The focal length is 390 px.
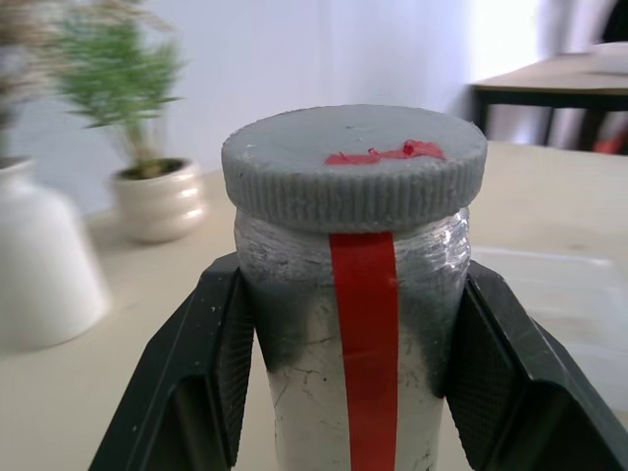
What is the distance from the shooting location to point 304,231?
6.2 cm

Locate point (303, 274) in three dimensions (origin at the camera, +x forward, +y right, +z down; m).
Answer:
(0.064, -0.002, 0.006)

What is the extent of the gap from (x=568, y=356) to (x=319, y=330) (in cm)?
4.0

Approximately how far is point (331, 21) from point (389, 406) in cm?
78.3

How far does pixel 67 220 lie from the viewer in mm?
299

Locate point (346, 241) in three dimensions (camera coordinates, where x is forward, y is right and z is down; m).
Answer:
(0.060, 0.005, 0.001)

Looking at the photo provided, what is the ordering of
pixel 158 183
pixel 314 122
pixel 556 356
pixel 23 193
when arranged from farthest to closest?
pixel 158 183, pixel 23 193, pixel 314 122, pixel 556 356

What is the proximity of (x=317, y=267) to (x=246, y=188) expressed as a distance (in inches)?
0.68

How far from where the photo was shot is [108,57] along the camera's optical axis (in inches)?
13.90

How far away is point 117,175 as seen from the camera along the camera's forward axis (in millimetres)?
445

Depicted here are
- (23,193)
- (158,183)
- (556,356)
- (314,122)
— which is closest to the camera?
(556,356)

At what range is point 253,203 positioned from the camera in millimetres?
64

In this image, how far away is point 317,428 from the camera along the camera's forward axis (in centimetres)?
7.9

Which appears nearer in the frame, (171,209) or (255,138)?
(255,138)

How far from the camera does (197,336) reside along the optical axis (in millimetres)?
65

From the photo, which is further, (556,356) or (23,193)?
(23,193)

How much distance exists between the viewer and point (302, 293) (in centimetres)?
6.5

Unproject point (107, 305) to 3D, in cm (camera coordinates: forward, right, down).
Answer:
(34.8, -18.6, 6.2)

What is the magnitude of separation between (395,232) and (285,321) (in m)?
0.026

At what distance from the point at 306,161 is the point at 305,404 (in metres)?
0.048

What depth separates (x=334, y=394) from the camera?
0.239ft

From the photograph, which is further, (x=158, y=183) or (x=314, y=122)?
(x=158, y=183)

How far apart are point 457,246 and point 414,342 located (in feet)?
0.061
